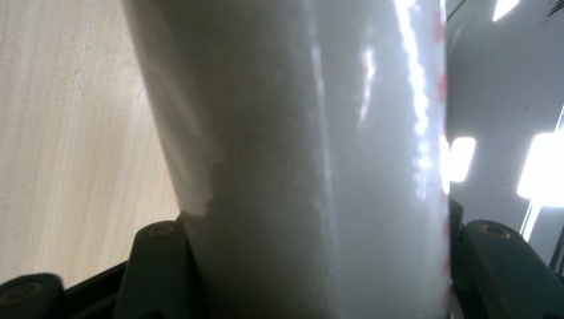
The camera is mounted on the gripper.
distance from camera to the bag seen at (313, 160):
5.1 centimeters
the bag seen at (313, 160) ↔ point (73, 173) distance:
20.7 centimeters
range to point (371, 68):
5.0 centimeters
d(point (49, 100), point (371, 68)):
19.0 centimeters
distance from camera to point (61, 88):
17.0 centimeters
